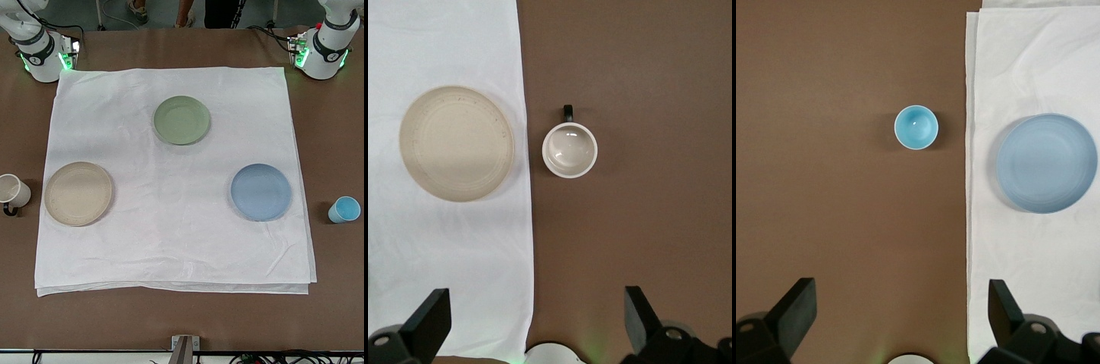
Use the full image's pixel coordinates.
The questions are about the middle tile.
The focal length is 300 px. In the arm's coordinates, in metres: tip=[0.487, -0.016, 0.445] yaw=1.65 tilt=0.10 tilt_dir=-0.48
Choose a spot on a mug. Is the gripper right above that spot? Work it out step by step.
Mug: pixel (570, 150)
Where the gripper would land: (560, 173)
Error right in the picture ≈ 0.017 m
Error up in the picture ≈ 0.041 m
Picture right, in the arm's axes = (cos(yaw), sin(yaw)) = (cos(1.65), sin(1.65)) = (-0.079, 0.997)
Picture up, in the arm's axes = (-sin(yaw), cos(yaw)) = (-0.997, -0.079)
Move = error right · picture right + error up · picture up = 0.017 · (-0.079, 0.997) + 0.041 · (-0.997, -0.079) = (-0.042, 0.014) m
Target = tip + move = (0.487, -0.016) + (-0.042, 0.014) = (0.445, -0.002) m
Length of the move = √((-0.042)² + 0.014²) = 0.044 m
Lined up (within 0.02 m)? 0.044 ≥ 0.02, so no
